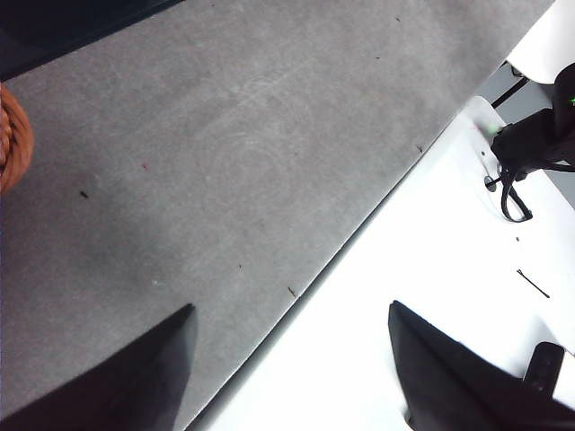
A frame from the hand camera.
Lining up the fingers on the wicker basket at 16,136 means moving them 0.133m to the left and 0.038m up.
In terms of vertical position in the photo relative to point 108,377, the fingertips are further up.
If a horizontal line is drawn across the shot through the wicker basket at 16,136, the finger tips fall below it.
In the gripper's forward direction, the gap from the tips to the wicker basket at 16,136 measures 0.091m.
